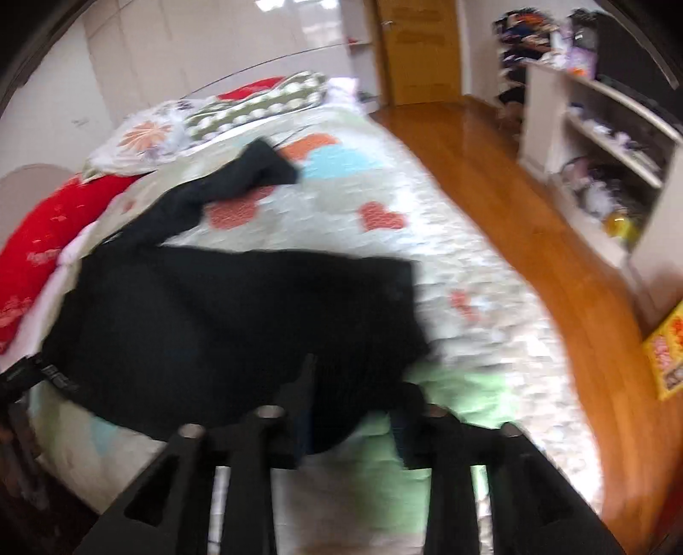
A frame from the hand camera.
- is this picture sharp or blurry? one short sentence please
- it's rather blurry, especially around the lower part of the picture.
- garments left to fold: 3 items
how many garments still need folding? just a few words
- 3 items
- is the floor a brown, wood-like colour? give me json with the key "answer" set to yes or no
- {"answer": "yes"}
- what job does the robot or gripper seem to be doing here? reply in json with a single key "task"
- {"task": "handling or folding a piece of clothing on a bed"}
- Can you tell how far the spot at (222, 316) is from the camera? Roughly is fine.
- 17 centimeters or so.
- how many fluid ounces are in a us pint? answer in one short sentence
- there are 16 us fluid ounces in a us pint.
